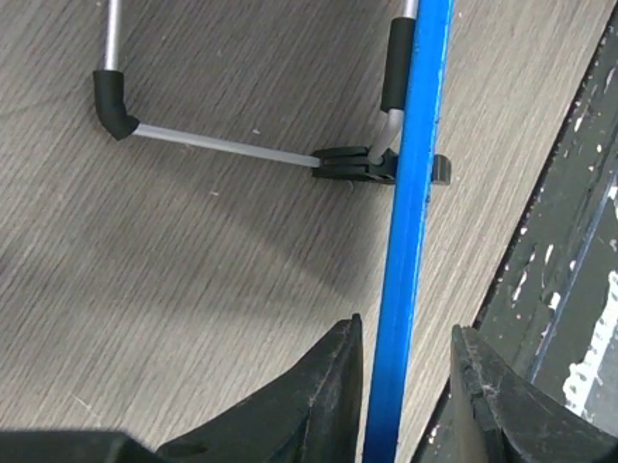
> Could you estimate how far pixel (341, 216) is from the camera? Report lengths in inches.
I'd say 12.3 in.
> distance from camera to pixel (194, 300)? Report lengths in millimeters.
Roughly 280 mm.
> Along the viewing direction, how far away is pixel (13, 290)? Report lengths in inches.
It's roughly 9.8 in from the lens.
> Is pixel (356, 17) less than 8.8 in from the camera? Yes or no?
no
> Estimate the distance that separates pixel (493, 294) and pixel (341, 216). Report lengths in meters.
It comes to 0.122 m.
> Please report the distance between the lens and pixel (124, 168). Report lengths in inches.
The camera is 10.4 in from pixel (124, 168).
